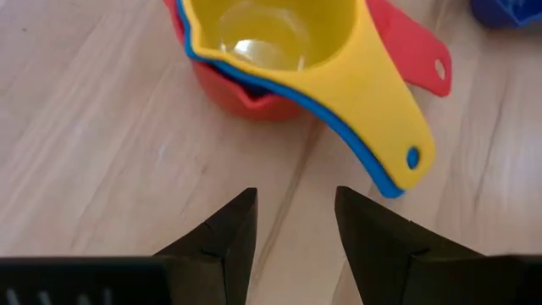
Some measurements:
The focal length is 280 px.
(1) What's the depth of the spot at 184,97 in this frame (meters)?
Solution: Approx. 0.158 m
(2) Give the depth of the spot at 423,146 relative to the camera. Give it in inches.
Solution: Approx. 4.7 in
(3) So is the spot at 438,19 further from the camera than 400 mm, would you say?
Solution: No
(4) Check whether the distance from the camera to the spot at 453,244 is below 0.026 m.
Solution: No
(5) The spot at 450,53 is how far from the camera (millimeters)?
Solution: Approx. 192 mm
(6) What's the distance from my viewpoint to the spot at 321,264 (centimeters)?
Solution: Approx. 15.4 cm
